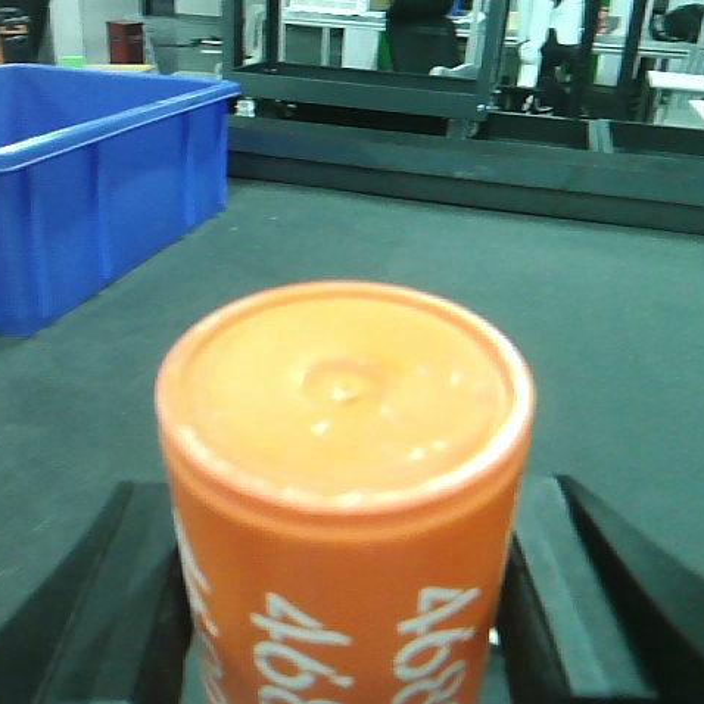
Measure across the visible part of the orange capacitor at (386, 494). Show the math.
True size ≈ 3.8 cm
Endpoints: (171, 494), (517, 494)
Apparent size = 517 − 171 = 346 px
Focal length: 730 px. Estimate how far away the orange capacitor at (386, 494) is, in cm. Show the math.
Depth = focal length × true size / apparent size = 730 × 3.8 / 346 = 8.0 cm
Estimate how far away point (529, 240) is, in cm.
96.4
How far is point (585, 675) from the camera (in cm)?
7.5
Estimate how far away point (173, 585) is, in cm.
9.0
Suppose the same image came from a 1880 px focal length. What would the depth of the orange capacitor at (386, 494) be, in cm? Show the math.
Depth = focal length × true size / apparent size = 1880 × 3.8 / 346 = 20.6 cm
